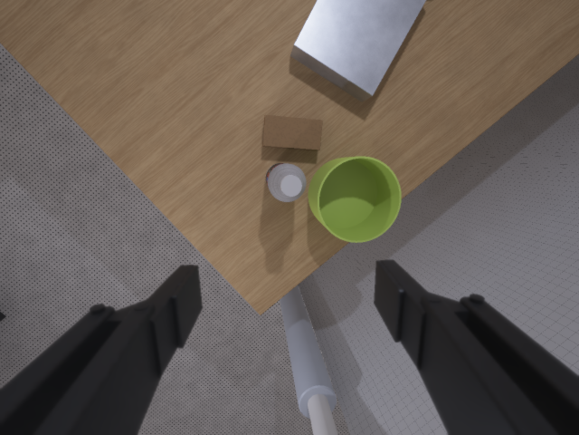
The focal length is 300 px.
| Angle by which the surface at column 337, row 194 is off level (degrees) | 0 deg |
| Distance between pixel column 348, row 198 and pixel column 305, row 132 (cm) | 17 centimeters |
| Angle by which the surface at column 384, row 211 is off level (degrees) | 89 deg |
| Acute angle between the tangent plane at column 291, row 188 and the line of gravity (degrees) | 90 deg |
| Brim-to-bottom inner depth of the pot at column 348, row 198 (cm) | 10 centimeters |
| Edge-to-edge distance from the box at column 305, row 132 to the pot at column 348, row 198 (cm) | 3 centimeters |
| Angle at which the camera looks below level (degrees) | 78 deg |
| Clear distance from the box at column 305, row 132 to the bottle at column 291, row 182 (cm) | 3 centimeters |
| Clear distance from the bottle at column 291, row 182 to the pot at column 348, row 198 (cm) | 3 centimeters |
